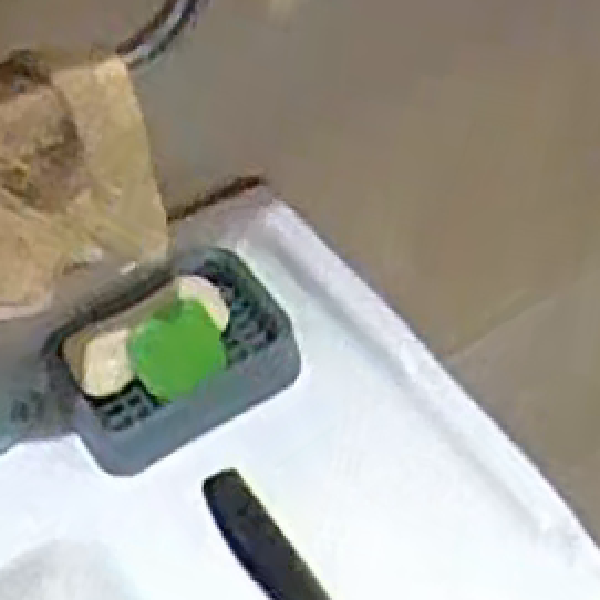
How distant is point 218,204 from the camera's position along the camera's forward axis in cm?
75.1

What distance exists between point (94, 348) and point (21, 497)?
0.08m

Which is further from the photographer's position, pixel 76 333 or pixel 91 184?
pixel 76 333

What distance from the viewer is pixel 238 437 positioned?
2.270 feet

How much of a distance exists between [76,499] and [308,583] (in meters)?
0.12

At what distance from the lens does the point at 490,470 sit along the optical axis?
25.84 inches

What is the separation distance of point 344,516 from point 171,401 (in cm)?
10.3

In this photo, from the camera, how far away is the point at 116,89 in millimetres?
550

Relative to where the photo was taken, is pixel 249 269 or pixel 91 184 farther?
pixel 249 269

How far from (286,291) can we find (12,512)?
171mm

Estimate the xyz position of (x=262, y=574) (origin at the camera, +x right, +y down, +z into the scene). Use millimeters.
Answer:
(-18, 127, 663)

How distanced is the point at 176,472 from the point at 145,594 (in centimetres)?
6.0

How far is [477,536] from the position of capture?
641mm

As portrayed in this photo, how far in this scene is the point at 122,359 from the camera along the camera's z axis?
2.271 ft

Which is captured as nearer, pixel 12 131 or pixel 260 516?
pixel 12 131

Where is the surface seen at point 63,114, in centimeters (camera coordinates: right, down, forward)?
(-9.4, -7.4, 55.1)

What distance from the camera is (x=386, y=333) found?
704 mm

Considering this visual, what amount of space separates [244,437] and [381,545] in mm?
88

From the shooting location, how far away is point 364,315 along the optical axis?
70.9 centimetres

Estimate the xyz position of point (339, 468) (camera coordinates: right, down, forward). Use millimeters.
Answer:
(19, 80, 674)

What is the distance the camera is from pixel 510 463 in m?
0.66
